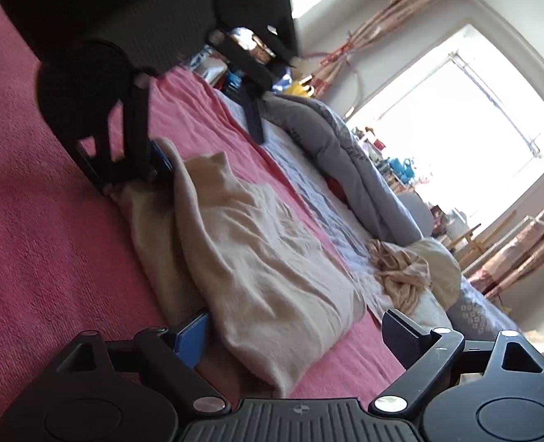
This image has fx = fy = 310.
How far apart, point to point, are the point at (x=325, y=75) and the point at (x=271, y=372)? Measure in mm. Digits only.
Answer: 2561
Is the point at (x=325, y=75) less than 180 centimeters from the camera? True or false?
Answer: False.
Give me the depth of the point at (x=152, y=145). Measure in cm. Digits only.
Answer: 15.6
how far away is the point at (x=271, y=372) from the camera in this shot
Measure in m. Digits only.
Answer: 0.139
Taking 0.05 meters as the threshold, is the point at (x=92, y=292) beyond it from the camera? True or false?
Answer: True.
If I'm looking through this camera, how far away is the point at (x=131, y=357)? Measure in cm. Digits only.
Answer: 8.0
